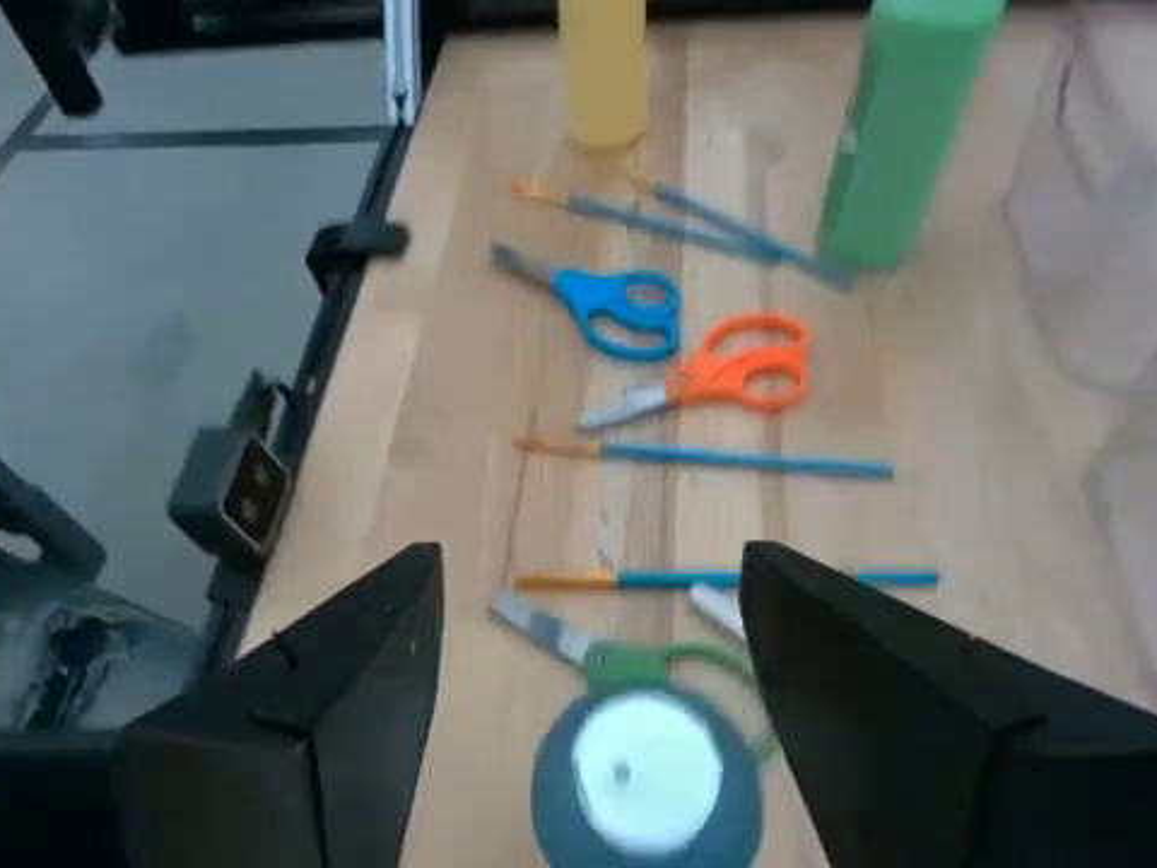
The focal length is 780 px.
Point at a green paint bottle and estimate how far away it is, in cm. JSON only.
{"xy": [926, 34], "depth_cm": 30.6}
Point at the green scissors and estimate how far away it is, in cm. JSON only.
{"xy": [620, 664], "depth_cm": 30.3}
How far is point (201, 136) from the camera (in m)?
2.023
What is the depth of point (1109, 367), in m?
0.358
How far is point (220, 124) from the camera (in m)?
2.052
